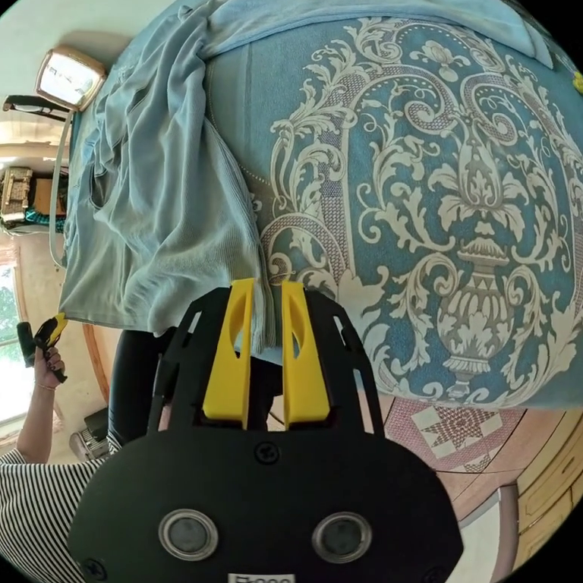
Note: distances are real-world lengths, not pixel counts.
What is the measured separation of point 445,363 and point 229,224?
0.984ft

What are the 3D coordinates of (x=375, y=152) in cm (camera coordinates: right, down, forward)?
(9.0, -14.2, 18.5)

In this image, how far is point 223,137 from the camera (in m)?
0.26

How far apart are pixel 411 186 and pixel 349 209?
0.07 m

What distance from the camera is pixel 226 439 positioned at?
0.153ft

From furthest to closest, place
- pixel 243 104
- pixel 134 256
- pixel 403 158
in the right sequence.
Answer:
pixel 134 256 → pixel 243 104 → pixel 403 158

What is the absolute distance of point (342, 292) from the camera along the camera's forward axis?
22.0 centimetres

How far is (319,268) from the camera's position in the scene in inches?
9.02

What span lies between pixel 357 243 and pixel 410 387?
165mm

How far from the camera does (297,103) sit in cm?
20.6

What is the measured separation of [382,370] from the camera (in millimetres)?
209

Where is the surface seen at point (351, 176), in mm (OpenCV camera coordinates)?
(64, -119, 201)

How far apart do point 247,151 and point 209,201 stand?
0.09m

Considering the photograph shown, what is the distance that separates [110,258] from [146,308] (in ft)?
0.84

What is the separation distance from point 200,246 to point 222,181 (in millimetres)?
95

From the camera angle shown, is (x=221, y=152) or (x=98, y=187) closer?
(x=221, y=152)

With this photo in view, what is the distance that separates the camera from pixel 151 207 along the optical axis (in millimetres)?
343

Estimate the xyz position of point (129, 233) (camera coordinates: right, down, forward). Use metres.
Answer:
(-0.342, -0.125, 0.361)

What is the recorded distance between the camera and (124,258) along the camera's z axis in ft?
1.31

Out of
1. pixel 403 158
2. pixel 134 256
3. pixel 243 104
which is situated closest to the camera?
pixel 403 158

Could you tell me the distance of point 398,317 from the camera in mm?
198

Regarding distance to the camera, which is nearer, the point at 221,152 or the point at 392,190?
the point at 392,190
